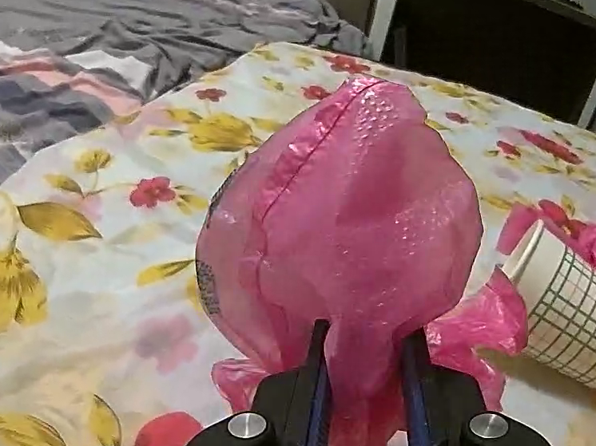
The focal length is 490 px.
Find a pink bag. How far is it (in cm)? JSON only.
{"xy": [349, 220], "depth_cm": 9.3}
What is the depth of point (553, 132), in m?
0.62
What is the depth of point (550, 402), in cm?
22.4
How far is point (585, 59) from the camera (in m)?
1.38
